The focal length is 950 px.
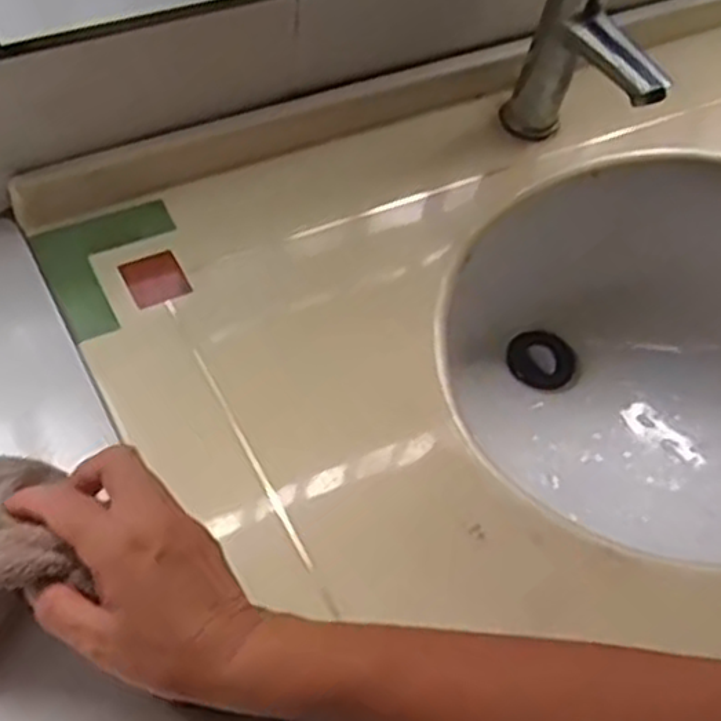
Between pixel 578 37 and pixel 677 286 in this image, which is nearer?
pixel 578 37

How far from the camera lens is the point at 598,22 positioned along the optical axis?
66.7 cm

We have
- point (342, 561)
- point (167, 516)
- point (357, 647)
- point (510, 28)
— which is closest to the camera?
point (357, 647)

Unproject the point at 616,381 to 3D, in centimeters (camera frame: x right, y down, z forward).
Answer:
(22.5, 1.8, 84.7)

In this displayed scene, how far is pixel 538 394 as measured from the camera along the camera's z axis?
0.842 meters

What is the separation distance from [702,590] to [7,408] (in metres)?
0.769

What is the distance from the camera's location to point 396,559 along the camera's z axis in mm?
546

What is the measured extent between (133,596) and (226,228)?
624mm

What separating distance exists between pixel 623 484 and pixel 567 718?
0.452 metres

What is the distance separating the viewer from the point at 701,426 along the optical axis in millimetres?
860

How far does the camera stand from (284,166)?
93.2 cm

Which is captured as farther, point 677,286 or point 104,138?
point 677,286

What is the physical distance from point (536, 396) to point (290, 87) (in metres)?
0.345

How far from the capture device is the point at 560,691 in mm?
358

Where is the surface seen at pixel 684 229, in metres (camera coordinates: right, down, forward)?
(0.278, -0.112, 0.831)

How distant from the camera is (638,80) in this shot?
65.2 cm

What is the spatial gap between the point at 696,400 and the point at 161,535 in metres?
0.584

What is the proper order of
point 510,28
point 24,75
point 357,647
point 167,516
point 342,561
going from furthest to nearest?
point 510,28 > point 24,75 > point 342,561 > point 167,516 > point 357,647

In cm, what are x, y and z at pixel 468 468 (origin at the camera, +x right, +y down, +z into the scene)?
(6.4, 6.4, 56.9)

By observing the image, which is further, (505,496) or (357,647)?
(505,496)

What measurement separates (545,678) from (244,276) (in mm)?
688

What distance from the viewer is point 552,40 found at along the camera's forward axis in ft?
2.275

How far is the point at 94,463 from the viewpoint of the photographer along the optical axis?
0.457 m
